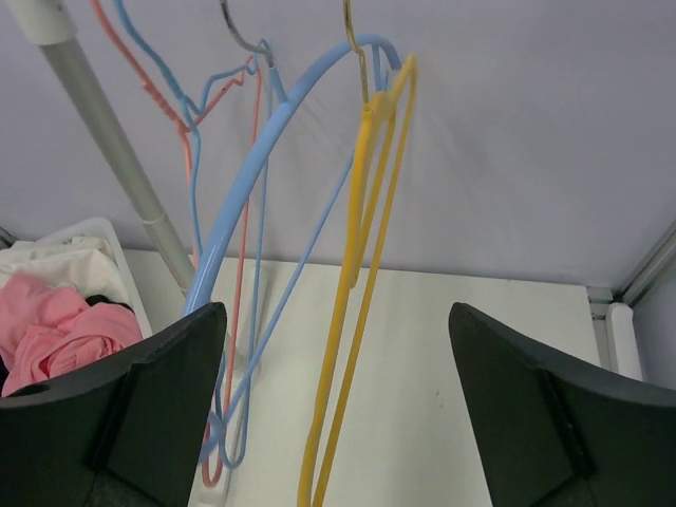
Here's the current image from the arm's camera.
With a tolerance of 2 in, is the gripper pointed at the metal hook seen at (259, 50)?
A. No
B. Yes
A
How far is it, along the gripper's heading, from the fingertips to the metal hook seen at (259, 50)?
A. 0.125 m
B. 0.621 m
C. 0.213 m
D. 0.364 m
D
